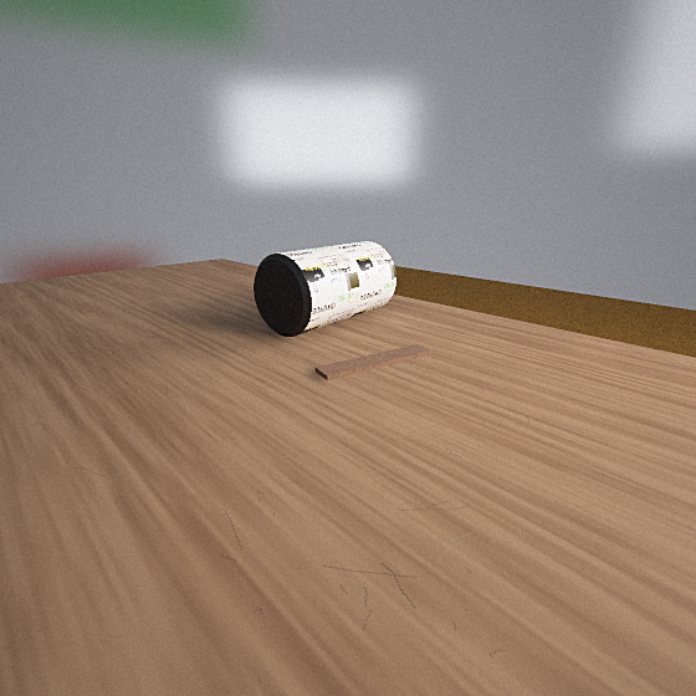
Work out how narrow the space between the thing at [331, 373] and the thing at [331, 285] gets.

approx. 5.2 centimeters

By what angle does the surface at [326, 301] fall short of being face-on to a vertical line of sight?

approx. 86°

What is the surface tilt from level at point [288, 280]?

approx. 89°

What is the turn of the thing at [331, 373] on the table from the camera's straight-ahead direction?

approx. 59°

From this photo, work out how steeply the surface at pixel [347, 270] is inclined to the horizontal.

approx. 58°

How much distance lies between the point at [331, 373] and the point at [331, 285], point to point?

approx. 9.0 centimeters

